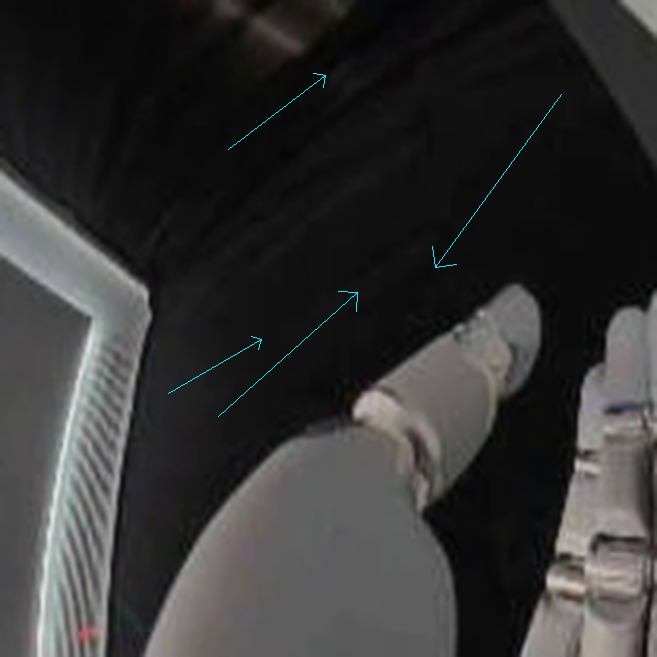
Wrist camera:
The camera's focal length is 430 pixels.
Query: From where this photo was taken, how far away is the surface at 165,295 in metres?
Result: Around 1.74 m
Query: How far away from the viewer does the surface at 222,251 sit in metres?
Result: Around 1.53 m
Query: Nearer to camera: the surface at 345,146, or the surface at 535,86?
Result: The surface at 535,86
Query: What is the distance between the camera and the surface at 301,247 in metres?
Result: Around 1.21 m
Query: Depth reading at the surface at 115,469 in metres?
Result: Around 1.47 m
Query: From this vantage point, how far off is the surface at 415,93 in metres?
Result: Around 1.19 m
